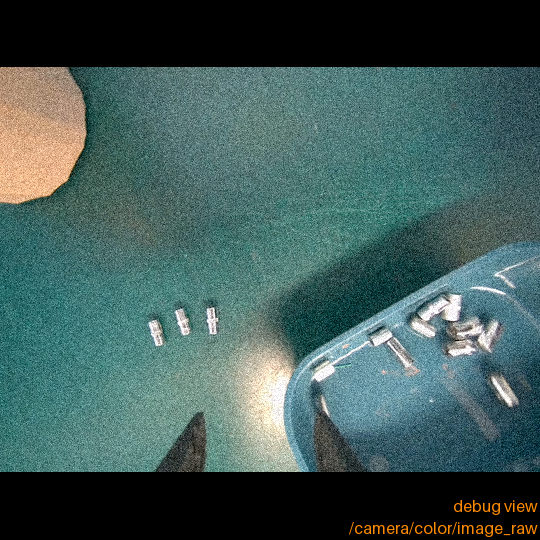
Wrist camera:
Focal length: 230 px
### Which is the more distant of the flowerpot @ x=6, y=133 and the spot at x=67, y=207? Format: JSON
{"estimate": "spot at x=67, y=207"}

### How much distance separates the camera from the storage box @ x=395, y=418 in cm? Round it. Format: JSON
{"estimate_cm": 22}

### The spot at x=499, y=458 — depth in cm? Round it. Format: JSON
{"estimate_cm": 20}

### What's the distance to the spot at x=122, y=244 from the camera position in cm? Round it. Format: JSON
{"estimate_cm": 23}

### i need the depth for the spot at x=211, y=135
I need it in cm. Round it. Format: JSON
{"estimate_cm": 23}

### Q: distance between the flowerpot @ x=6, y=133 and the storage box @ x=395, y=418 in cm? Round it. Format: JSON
{"estimate_cm": 40}

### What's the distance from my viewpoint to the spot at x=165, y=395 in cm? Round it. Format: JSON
{"estimate_cm": 24}

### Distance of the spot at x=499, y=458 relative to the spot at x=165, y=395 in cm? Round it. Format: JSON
{"estimate_cm": 33}

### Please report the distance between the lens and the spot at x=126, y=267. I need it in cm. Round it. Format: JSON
{"estimate_cm": 24}

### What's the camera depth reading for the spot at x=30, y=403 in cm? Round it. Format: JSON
{"estimate_cm": 25}

